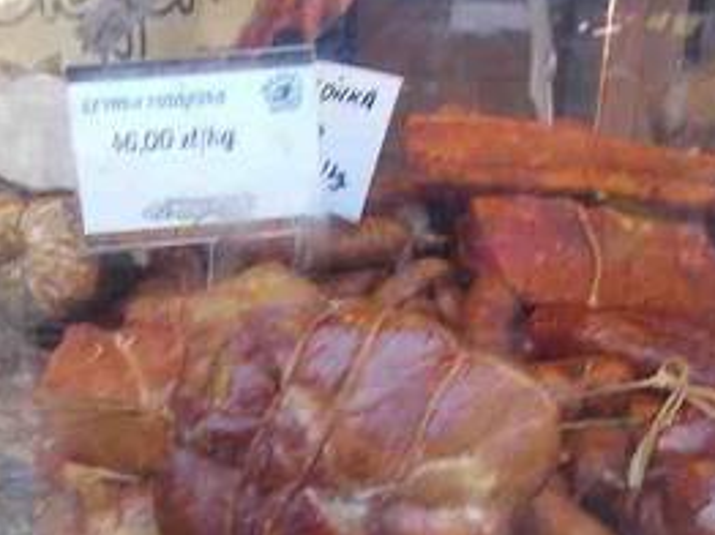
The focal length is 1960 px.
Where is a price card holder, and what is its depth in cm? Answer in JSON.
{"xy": [195, 148], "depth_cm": 74.3}
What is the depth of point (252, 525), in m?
0.71
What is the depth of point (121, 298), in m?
0.83
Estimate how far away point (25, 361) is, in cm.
82.2
